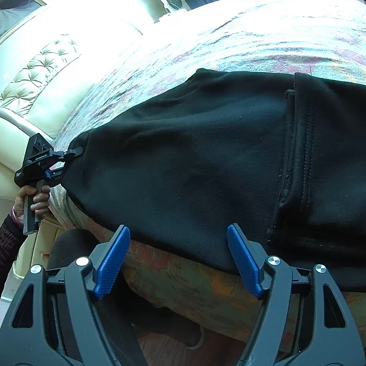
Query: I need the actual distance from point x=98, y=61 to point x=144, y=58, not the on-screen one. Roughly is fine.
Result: about 61cm
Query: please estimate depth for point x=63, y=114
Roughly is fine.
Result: about 77cm
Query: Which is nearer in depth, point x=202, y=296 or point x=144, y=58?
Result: point x=202, y=296
